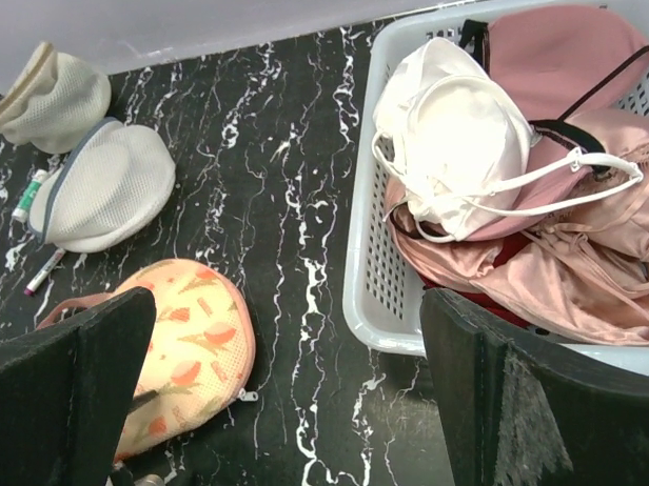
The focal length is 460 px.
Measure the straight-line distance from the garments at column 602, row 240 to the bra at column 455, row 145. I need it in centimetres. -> 13.5cm.
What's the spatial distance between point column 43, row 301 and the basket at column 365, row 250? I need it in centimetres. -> 44.1cm.
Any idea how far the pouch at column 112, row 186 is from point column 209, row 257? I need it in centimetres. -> 15.3cm.
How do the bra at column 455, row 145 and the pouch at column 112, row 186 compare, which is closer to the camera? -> The bra.
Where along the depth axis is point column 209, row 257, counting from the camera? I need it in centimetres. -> 52.5cm.
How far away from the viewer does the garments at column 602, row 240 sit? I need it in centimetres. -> 35.7cm.
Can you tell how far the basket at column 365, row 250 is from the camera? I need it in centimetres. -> 35.7cm.
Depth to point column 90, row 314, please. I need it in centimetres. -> 11.1cm.
